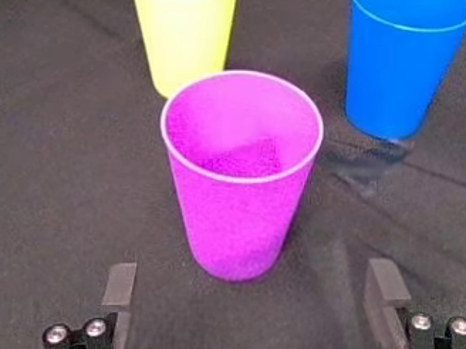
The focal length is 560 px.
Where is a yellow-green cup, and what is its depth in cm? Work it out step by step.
Location: (191, 27)
Endpoints: (141, 26), (235, 4)
Size in the image = √((235 − 141)² + (26 − 4)²) = 97 px
Actual size ≈ 5.5 cm
Distance = focal length × actual size / size in the image = 560 × 5.5 / 97 = 31.8 cm
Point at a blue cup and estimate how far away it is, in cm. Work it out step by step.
Location: (397, 70)
Endpoints: (348, 52), (451, 57)
Size in the image = √((451 − 348)² + (57 − 52)²) = 103 px
Actual size ≈ 5.3 cm
Distance = focal length × actual size / size in the image = 560 × 5.3 / 103 = 28.8 cm
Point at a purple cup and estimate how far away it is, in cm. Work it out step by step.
Location: (242, 132)
Endpoints: (228, 71), (274, 261)
Size in the image = √((274 − 228)² + (261 − 71)²) = 195 px
Actual size ≈ 8.8 cm
Distance = focal length × actual size / size in the image = 560 × 8.8 / 195 = 25.3 cm
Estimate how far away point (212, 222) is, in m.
0.219
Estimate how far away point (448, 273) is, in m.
0.263
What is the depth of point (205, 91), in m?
0.244
